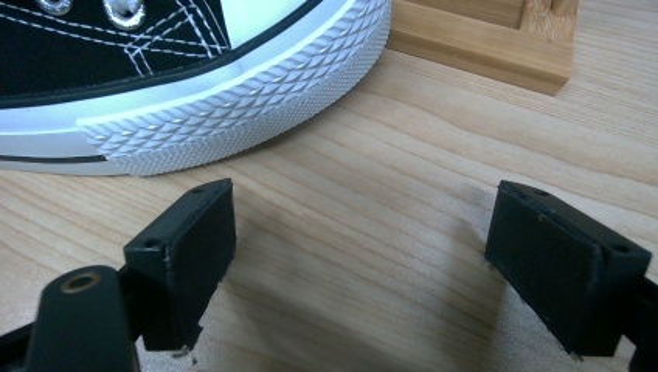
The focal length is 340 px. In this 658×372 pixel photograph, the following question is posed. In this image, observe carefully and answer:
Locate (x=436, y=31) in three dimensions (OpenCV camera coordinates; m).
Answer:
(0.044, -0.062, 0.133)

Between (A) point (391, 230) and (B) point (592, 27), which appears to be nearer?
(A) point (391, 230)

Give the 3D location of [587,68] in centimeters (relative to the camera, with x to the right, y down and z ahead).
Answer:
(11.0, -5.0, 14.1)

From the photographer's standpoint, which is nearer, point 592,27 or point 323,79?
point 323,79

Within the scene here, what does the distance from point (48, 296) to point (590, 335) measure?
9.6 centimetres

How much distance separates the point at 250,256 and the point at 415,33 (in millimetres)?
106

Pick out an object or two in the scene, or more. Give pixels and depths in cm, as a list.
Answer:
- rubber toe cap (232, 86): 8.9 cm

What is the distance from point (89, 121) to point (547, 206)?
11.6 cm

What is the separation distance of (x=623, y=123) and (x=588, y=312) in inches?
4.06

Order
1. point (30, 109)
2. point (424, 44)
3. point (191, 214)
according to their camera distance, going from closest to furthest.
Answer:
1. point (191, 214)
2. point (30, 109)
3. point (424, 44)

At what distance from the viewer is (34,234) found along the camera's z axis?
106 mm

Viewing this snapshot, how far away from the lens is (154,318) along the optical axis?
0.061 metres

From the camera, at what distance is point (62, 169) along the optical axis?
0.358 feet

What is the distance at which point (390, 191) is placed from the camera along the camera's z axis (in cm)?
11.4

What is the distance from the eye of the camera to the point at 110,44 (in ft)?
0.284

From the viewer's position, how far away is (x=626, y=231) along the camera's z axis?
10.8 cm

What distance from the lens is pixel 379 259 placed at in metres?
0.103

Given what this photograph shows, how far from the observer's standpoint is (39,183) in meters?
0.114
